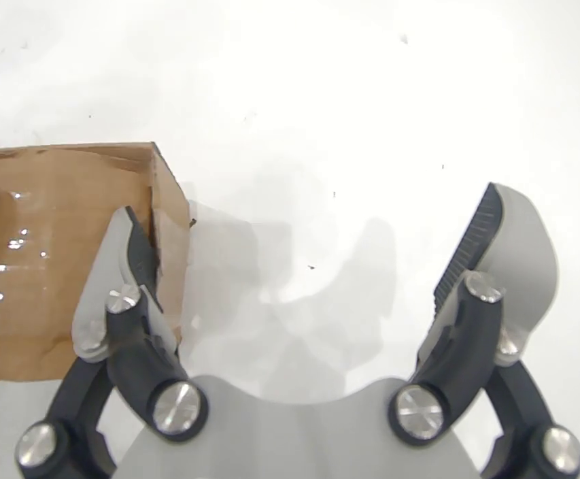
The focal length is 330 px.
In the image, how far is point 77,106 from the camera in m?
0.202

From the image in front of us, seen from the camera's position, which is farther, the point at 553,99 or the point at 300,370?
the point at 553,99

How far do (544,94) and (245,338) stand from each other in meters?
0.279

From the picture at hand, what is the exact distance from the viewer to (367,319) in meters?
0.196

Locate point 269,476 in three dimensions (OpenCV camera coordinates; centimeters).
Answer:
(-0.3, 3.7, 5.6)

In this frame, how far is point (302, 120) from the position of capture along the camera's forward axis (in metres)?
0.212

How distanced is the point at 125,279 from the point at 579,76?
13.68 inches

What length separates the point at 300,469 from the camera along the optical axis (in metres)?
0.057

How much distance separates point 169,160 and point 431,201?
171 millimetres

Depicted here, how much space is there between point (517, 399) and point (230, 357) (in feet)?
0.461

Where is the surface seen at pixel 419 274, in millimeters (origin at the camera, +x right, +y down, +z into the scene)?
(80, 20, 202)

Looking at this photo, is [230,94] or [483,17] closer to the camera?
[230,94]

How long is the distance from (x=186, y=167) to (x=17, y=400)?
6.16 inches

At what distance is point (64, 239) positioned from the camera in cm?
11.1

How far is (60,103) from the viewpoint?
0.201 m

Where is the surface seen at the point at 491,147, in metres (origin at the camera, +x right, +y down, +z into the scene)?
(0.145, -0.065, 0.220)

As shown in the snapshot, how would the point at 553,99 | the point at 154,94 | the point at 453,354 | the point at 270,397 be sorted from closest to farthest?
1. the point at 453,354
2. the point at 270,397
3. the point at 154,94
4. the point at 553,99

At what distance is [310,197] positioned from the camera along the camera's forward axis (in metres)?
0.204

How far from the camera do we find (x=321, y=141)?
0.211 metres

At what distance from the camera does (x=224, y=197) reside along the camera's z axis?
20.1 cm

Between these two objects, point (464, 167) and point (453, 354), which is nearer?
point (453, 354)

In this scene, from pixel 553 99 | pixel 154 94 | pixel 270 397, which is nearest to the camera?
pixel 270 397

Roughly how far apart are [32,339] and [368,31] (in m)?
0.273
